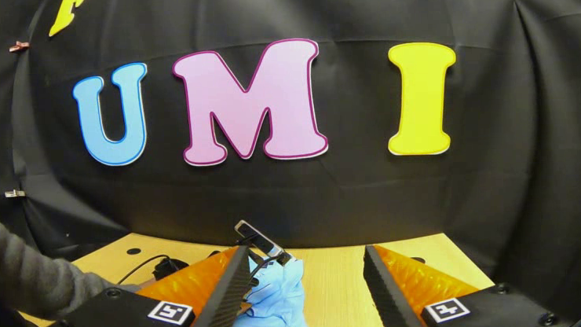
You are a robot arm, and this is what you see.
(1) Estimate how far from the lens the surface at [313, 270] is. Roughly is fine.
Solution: 57 cm
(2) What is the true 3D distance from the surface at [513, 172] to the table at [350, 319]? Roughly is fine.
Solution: 64 cm
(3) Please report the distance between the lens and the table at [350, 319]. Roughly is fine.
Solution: 36 cm
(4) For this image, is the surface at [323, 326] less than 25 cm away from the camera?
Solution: no
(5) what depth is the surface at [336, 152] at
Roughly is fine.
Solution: 57 cm
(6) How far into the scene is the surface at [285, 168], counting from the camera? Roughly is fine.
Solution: 59 cm
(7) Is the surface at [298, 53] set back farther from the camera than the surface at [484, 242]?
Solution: no
